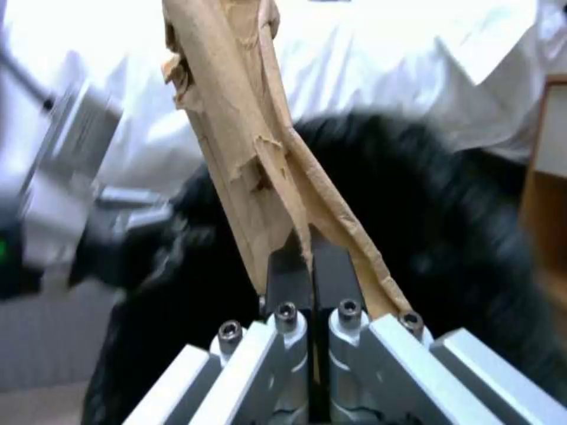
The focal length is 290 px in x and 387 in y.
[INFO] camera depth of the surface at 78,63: 42 centimeters.
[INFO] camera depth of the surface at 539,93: 64 centimeters.
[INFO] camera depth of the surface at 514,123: 63 centimeters.
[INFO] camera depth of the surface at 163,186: 50 centimeters.
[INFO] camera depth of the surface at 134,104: 44 centimeters.
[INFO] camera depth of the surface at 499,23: 51 centimeters.
